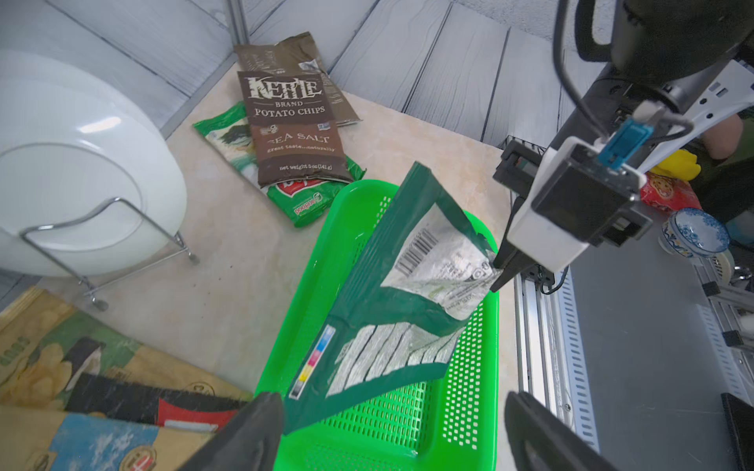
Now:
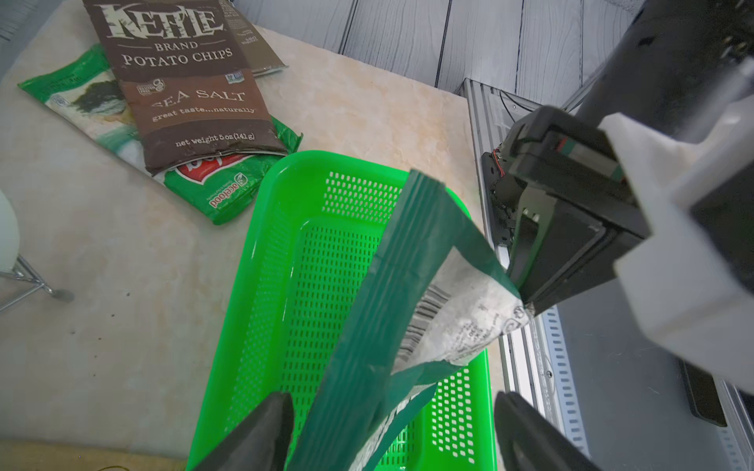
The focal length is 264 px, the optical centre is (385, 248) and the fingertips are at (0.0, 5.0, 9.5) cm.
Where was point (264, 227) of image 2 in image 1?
[332, 229]
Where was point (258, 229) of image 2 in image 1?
[327, 232]
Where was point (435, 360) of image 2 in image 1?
[431, 297]
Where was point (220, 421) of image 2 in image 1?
[278, 372]
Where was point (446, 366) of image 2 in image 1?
[442, 314]
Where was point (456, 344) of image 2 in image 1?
[439, 274]
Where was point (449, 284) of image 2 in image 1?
[437, 232]
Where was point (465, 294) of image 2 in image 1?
[448, 243]
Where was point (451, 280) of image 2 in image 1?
[438, 230]
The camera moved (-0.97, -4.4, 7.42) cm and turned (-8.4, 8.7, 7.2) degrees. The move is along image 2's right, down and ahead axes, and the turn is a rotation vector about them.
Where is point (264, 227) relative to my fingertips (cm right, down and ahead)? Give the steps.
In image 1: (332, 229)
Lens distortion: small
With the camera's turn undone = (332, 229) rotated by (8.4, -8.7, -7.2) degrees = (282, 198)
Parallax in y = 198 - 227 = -29 px
Pixels from centre = 198 - 248 = -50 px
Depth = (focal length * move down - pixels from centre * move ahead) / parallax = (264 * (-4.4) - (-50) * 7.42) / (-29) = (-1161.6 - (-371)) / (-29) = -790.6 / (-29) = 27.3 cm
Right of the camera ≈ -12.5 cm
Down from the camera ≈ -2.0 cm
Offset = (right, down, depth) - fingertips = (-12.5, -2.0, 27.3) - (0.0, 5.0, 9.5) = (-12.5, -7.0, 17.8) cm
If I closed now, would that point be between the fingertips? no
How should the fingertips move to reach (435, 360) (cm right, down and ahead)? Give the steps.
In image 1: (431, 297)
Lens distortion: small
With the camera's turn undone = (431, 297) rotated by (8.4, -8.7, -7.2) degrees = (393, 254)
Parallax in y = 254 - 360 = -106 px
Pixels from centre = 254 - 248 = 6 px
Depth = (focal length * move down - pixels from centre * move ahead) / parallax = (264 * (-4.4) - 6 * 7.42) / (-106) = (-1161.6 - 44.52) / (-106) = -1206.12 / (-106) = 11.4 cm
Right of the camera ≈ 2.1 cm
Down from the camera ≈ 4.5 cm
Offset = (right, down, depth) - fingertips = (2.1, 4.5, 11.4) - (0.0, 5.0, 9.5) = (2.1, -0.5, 1.9) cm
If I closed now, would that point be between the fingertips? no
